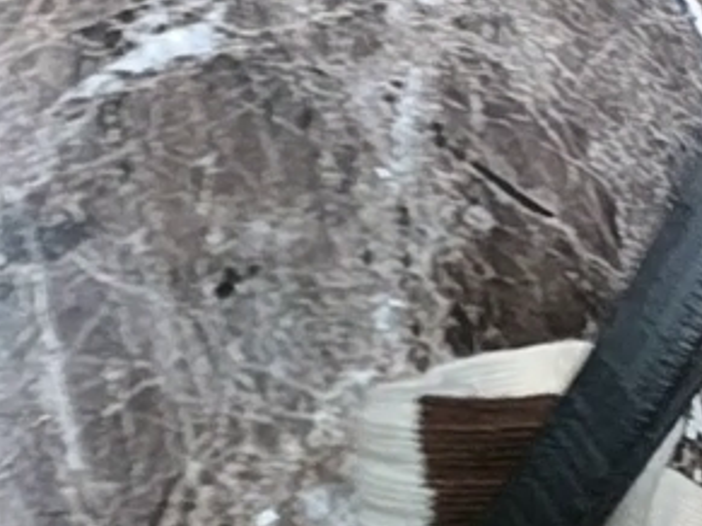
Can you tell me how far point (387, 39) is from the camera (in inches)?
5.92

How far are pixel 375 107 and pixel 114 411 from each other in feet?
0.224

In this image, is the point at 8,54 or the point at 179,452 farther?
the point at 8,54

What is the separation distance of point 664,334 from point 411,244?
6.2 centimetres

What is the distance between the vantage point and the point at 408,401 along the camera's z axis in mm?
117

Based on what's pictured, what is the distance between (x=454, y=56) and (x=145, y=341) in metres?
0.080

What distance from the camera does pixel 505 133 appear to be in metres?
0.148

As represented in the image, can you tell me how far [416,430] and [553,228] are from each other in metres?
0.048

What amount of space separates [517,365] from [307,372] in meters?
0.033

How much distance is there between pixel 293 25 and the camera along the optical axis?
146 millimetres

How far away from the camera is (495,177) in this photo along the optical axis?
143 mm

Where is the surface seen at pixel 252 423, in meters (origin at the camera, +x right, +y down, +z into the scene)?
(-0.014, 0.022, 0.113)

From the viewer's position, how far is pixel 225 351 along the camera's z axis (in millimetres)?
116

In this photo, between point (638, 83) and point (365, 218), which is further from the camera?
point (638, 83)

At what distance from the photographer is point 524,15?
16.4 cm

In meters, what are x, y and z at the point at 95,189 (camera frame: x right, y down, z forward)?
(-0.039, -0.012, 0.122)

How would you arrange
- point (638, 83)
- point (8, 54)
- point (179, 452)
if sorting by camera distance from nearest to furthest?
point (179, 452) < point (8, 54) < point (638, 83)

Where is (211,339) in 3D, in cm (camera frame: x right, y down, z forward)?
(-2.0, 1.1, 11.7)

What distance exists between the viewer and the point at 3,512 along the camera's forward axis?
98 mm

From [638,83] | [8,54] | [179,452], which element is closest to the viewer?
[179,452]

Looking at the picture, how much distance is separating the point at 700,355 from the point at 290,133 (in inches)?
3.20

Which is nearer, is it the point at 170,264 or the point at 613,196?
the point at 170,264

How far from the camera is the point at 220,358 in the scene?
11.6 centimetres
